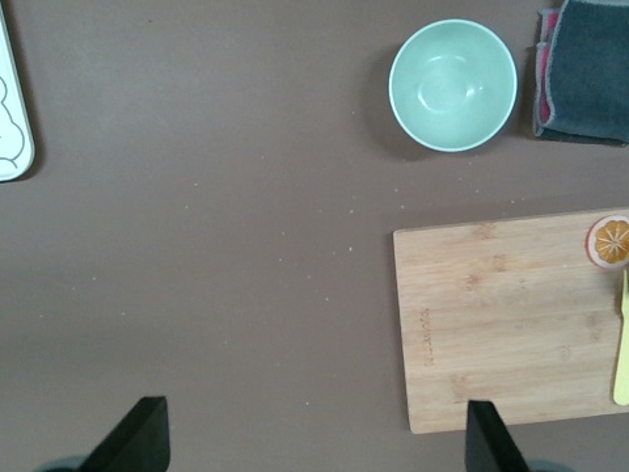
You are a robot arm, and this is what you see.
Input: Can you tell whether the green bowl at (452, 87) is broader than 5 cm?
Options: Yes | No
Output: Yes
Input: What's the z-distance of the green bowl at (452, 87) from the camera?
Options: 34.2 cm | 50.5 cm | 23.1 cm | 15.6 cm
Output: 50.5 cm
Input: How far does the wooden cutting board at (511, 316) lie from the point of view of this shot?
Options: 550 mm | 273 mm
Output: 550 mm
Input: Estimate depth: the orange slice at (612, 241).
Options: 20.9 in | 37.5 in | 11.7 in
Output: 20.9 in
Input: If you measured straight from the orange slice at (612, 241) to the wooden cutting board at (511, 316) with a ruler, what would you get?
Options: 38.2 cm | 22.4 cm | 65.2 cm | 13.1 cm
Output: 13.1 cm
